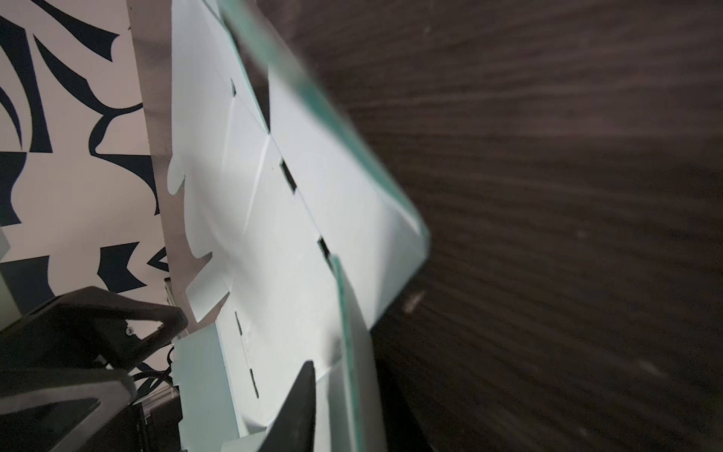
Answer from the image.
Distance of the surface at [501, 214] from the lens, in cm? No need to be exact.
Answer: Looks like 6 cm.
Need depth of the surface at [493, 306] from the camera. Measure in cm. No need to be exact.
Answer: Its depth is about 6 cm.
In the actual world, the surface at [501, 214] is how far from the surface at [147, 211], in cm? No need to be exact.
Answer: That's roughly 65 cm.
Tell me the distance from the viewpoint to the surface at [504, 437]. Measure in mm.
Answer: 66 mm.
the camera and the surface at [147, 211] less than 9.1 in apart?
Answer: No.
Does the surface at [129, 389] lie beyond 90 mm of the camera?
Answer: Yes.
